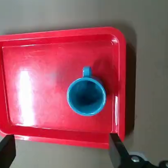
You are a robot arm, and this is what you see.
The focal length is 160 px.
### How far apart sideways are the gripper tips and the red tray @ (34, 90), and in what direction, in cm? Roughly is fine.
Close to 9 centimetres left.

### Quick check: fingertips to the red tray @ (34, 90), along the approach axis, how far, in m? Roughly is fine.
Approximately 0.26 metres.

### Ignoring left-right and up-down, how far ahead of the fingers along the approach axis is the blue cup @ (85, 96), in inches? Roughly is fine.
9 inches.

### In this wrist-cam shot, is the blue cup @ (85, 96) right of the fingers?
yep

